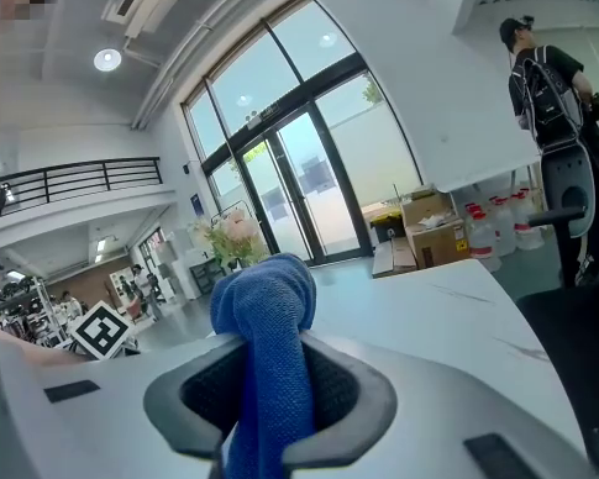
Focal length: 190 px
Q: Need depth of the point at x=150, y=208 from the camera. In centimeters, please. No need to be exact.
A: 326 cm.
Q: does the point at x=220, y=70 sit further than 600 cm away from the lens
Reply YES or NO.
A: NO.
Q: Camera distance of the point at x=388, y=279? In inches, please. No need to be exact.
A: 18 in.
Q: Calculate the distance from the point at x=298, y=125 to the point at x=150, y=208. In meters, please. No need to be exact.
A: 3.48 m.
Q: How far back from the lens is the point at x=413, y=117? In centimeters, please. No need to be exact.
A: 173 cm.
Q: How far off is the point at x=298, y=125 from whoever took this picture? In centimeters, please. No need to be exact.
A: 256 cm.
